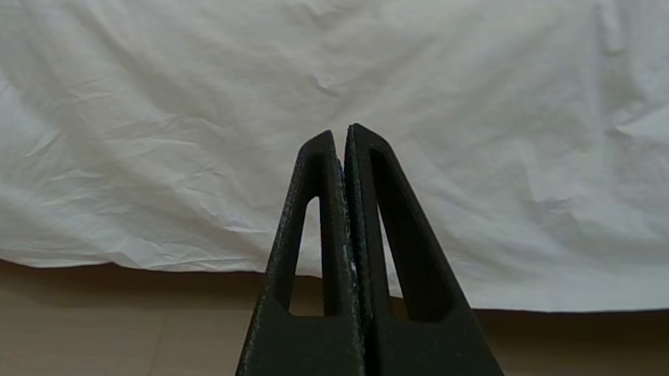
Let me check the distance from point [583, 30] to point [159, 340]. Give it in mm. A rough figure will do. 670
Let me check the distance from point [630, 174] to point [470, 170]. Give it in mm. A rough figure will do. 166
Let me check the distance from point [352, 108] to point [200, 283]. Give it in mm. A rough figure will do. 436
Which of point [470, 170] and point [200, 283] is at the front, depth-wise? point [470, 170]
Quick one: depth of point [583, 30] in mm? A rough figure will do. 563
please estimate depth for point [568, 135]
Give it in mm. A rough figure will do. 607
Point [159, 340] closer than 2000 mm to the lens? yes
